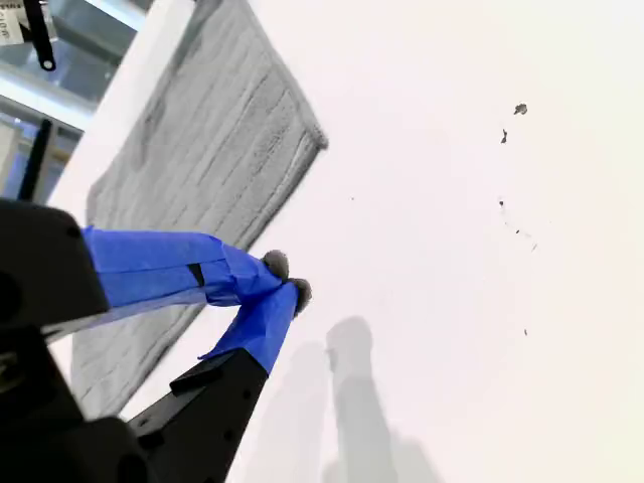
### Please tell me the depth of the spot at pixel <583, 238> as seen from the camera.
11.3 cm.

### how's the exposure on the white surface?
very bright, nearly blown out

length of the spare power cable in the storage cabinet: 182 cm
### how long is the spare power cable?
The spare power cable is 182 cm long.

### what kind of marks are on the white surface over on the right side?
There are a few small, dark, irregular specks scattered on it.

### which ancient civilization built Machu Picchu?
the Inca

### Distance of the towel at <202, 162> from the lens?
32.1 cm.

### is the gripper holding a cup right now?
No, there's no cup in the gripper.

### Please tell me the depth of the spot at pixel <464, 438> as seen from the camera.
12.0 cm.

